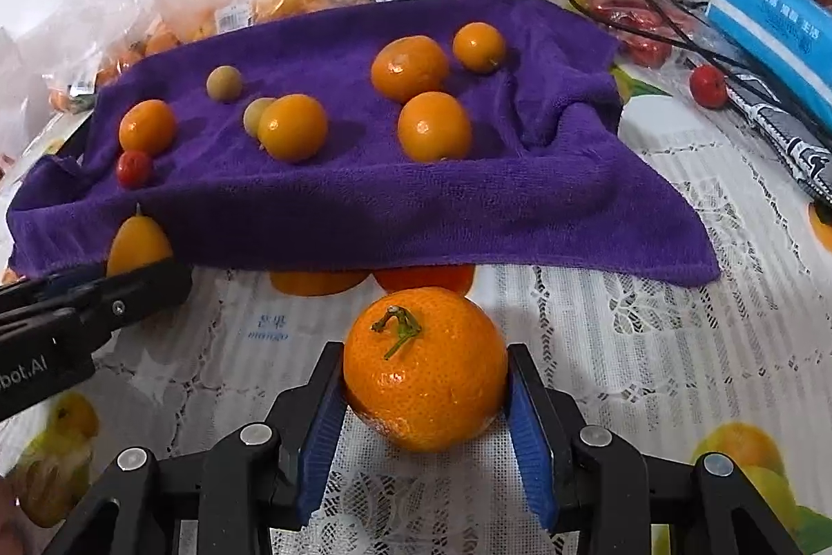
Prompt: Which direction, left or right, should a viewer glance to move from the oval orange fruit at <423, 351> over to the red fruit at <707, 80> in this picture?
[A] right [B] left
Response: [A] right

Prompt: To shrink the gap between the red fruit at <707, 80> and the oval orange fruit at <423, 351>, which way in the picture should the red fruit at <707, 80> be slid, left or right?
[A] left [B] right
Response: [A] left

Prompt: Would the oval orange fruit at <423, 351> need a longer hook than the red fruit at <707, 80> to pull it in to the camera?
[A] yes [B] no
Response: [B] no

